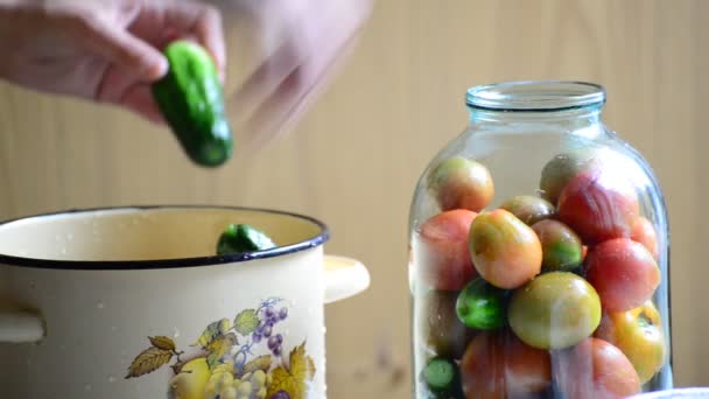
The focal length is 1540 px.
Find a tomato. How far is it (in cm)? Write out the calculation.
Pixel: (554, 310)
Edge pixels: (509, 319), (599, 302)
Size in the image = √((599 − 509)² + (319 − 302)²) = 92 px
Actual size ≈ 5.2 cm
Distance from the camera = focal length × actual size ÷ size in the image = 1540 × 5.2 ÷ 92 = 87.0 cm
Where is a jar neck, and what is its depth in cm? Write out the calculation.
Pixel: (536, 116)
Edge pixels: (469, 116), (599, 116)
Size in the image = 599 − 469 = 130 px
Actual size ≈ 8.0 cm
Distance from the camera = focal length × actual size ÷ size in the image = 1540 × 8.0 ÷ 130 = 94.8 cm
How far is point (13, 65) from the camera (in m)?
0.953
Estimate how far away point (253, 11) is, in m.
0.898
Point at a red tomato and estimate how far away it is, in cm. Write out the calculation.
Pixel: (598, 204)
Edge pixels: (559, 201), (638, 209)
Size in the image = √((638 − 559)² + (209 − 201)²) = 79 px
Actual size ≈ 4.7 cm
Distance from the camera = focal length × actual size ÷ size in the image = 1540 × 4.7 ÷ 79 = 91.6 cm
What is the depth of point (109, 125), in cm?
121.8
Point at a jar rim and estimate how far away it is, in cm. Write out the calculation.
Pixel: (535, 96)
Edge pixels: (465, 97), (604, 95)
Size in the image = √((604 − 465)² + (97 − 95)²) = 139 px
Actual size ≈ 8.5 cm
Distance from the camera = focal length × actual size ÷ size in the image = 1540 × 8.5 ÷ 139 = 94.2 cm
